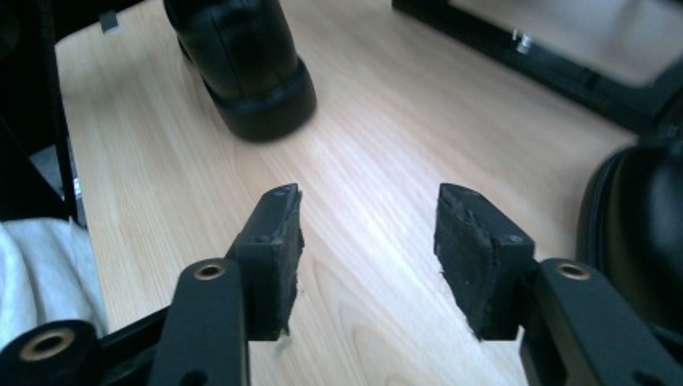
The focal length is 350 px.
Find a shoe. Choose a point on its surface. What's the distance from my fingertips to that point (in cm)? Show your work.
Where the fingertips would meet: pixel (368, 213), depth ≈ 11.2 cm
Shoe: pixel (235, 41), depth ≈ 22.3 cm
Ahead = object depth - fingertip depth = 22.3 - 11.2 = 11.1 cm
Right of the fingertips ≈ -7.6 cm
Down from the fingertips ≈ -10.4 cm
Distance = sqrt(ahead^2 + right^2 + down^2) = sqrt(11.1^2 + (-7.6)^2 + (-10.4)^2) = 17.0 cm
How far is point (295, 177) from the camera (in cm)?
25.5
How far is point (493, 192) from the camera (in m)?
0.222
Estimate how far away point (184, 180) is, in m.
0.271
